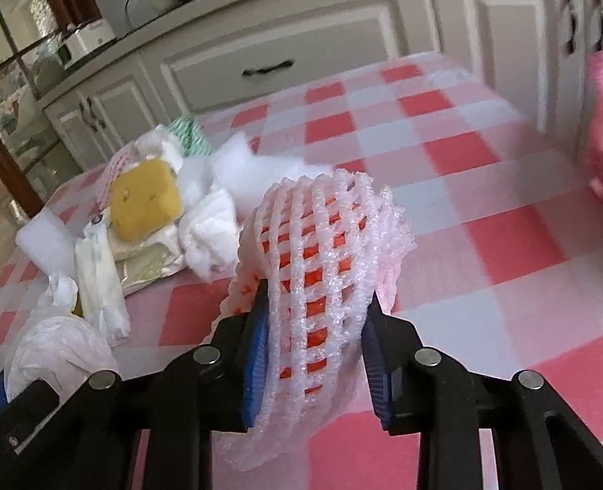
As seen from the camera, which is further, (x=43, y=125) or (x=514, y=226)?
(x=43, y=125)

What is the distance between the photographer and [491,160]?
0.253 meters

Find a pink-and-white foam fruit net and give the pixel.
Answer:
(325, 229)

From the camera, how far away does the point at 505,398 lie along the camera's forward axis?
2.68 inches

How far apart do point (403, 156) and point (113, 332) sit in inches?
11.37

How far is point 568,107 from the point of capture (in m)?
0.493

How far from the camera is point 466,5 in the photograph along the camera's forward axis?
44.2 cm

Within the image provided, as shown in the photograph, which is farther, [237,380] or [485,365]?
[485,365]

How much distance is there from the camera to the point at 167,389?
0.070 m

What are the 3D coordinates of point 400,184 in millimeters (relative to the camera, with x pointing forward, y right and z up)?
(271, 81, 49)

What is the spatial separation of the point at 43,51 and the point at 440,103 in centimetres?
187.1

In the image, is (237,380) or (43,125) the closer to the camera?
(237,380)

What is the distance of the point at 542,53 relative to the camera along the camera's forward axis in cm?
44.3

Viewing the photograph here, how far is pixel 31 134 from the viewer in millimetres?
1227

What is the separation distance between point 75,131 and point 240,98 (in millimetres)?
857

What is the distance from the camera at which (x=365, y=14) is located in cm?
52.6

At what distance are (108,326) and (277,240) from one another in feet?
0.609

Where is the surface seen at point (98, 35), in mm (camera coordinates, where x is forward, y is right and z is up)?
(1096, -894, 872)
